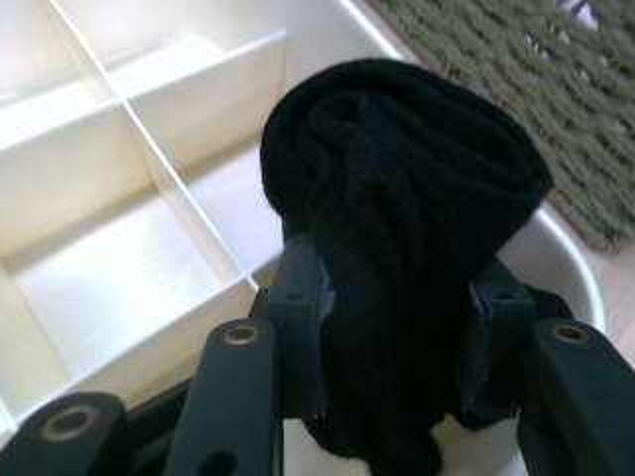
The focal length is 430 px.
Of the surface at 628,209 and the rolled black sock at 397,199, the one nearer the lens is the rolled black sock at 397,199.
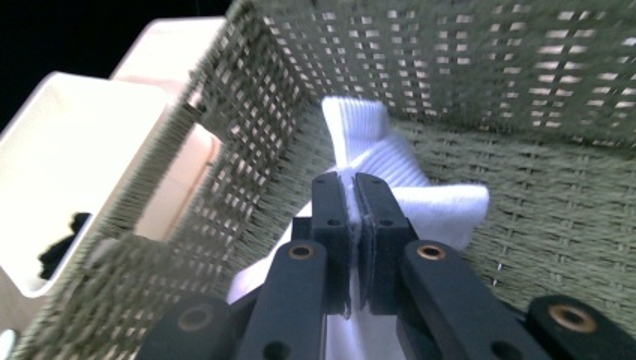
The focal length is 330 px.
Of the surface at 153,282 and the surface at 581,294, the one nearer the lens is the surface at 581,294.
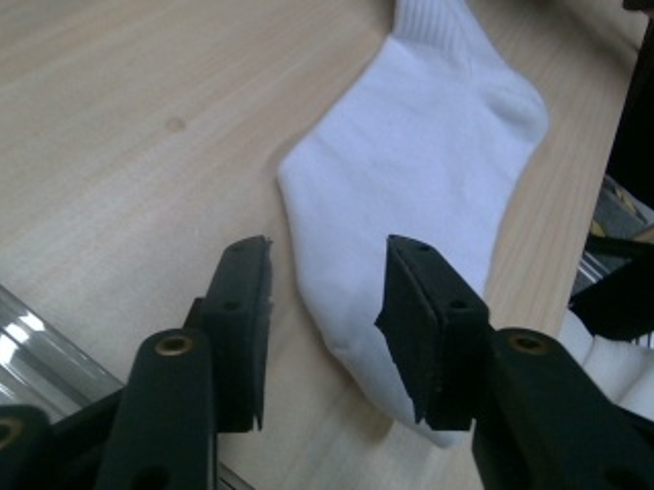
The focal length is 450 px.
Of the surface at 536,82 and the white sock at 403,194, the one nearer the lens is the white sock at 403,194.
